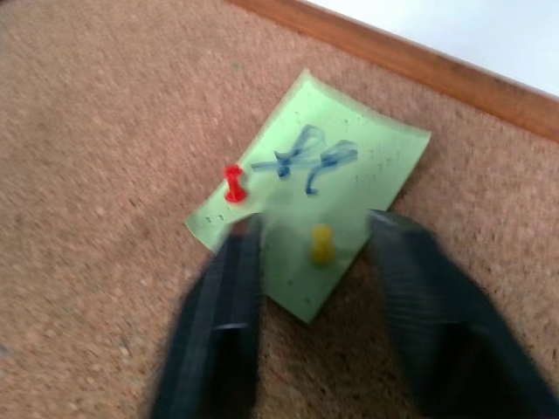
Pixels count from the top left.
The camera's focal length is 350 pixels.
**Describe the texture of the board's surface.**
Speckled, grainy cork

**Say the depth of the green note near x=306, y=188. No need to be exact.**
About 11 cm from the camera.

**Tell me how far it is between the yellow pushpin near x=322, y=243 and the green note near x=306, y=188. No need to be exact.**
Approximately 2 cm.

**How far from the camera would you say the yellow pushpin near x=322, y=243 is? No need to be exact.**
10 cm or so.

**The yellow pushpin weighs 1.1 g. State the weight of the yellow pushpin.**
1.1 g

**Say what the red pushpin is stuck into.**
The red pushpin is stuck into the green note on the board.

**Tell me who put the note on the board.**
Can't tell from the photo

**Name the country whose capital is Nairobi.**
Kenya

